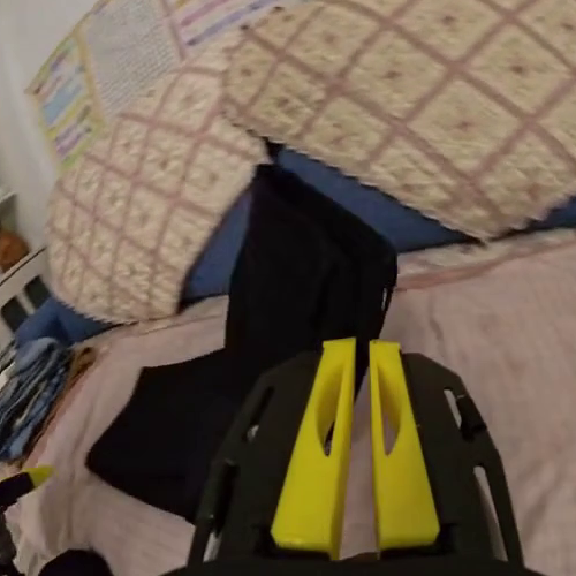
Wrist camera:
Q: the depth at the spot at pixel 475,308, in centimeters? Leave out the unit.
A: 41.3
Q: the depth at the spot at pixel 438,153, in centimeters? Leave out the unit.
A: 50.2
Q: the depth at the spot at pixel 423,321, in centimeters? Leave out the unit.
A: 43.9
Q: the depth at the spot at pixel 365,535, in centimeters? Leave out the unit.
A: 22.6
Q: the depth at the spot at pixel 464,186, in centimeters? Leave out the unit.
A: 49.1
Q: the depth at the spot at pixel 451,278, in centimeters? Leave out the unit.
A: 48.6
